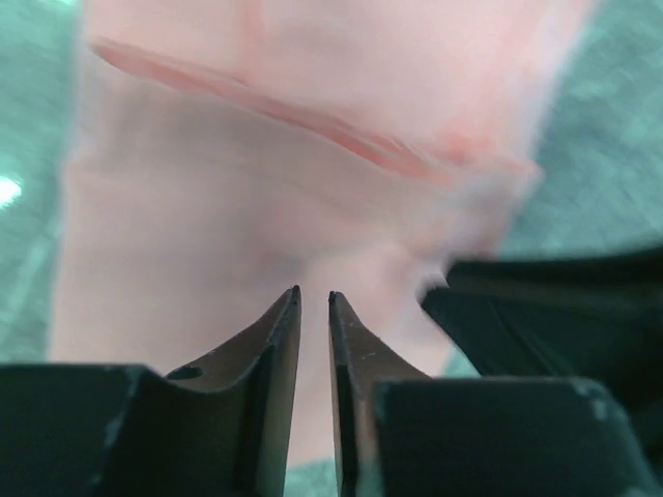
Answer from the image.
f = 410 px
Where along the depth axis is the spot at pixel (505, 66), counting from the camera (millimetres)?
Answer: 222
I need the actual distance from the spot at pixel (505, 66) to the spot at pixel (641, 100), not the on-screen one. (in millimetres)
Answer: 149
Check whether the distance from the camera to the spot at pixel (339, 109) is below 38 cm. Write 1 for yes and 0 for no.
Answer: 1
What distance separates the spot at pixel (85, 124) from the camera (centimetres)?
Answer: 14.4
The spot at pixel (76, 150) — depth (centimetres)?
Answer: 14.6
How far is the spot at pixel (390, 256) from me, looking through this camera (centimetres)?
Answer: 23.6
